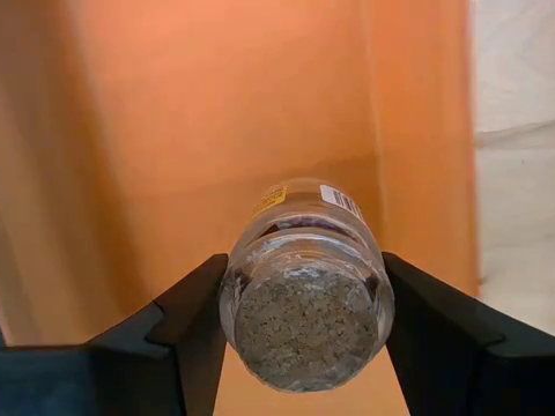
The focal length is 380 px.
point (259, 398) depth from viewpoint ... 180 millimeters
point (259, 398) / point (500, 22) distance ... 187 millimeters
farthest of point (291, 185) and point (169, 171) ... Point (169, 171)
range to point (500, 22) ... 137 millimeters
point (23, 166) z-depth ... 140 millimeters
straight-line distance point (494, 212) to point (169, 171) ... 134 millimeters
